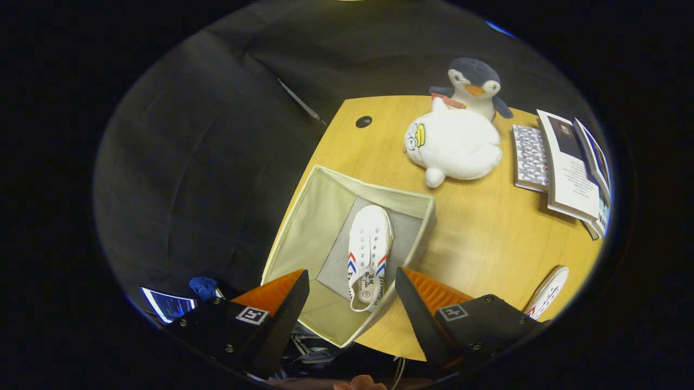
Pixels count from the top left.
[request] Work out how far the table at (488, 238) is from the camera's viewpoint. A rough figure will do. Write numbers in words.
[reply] Twenty-six centimetres.
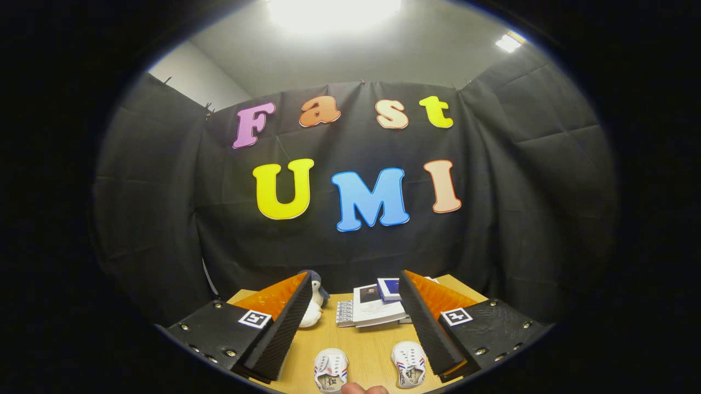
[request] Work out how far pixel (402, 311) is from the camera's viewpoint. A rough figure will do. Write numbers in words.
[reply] Forty-four centimetres.
